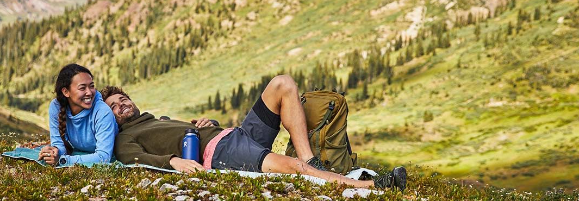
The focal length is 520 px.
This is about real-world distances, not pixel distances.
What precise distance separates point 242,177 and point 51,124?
170 inches

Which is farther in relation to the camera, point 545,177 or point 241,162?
point 545,177

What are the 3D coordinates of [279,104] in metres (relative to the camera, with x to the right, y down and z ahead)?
(-0.19, 0.08, 9.91)

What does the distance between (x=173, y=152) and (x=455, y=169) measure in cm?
7398

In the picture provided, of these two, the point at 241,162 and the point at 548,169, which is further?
the point at 548,169

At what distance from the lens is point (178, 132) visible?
34.0ft

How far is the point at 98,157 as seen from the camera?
1005 cm

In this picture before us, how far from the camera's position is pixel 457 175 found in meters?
74.9

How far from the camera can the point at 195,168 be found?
9434 mm

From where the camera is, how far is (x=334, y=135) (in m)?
10.2

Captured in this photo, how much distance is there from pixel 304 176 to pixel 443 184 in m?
3.30

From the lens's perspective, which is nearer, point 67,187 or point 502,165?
point 67,187

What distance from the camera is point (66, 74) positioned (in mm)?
10218

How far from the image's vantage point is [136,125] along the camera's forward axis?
11.0 m

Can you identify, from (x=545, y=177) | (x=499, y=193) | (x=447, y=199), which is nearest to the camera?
(x=447, y=199)

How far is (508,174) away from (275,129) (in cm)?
7108

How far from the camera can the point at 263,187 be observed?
8.64 metres

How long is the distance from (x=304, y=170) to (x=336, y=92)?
199 centimetres

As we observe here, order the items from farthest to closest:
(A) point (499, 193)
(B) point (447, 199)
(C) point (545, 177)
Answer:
(C) point (545, 177) → (A) point (499, 193) → (B) point (447, 199)

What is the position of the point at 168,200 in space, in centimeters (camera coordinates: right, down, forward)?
(-180, 149, 774)

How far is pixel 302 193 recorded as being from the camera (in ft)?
27.7

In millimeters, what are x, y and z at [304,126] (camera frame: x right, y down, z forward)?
(288, 499, 9825)

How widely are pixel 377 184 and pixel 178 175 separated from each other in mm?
3491
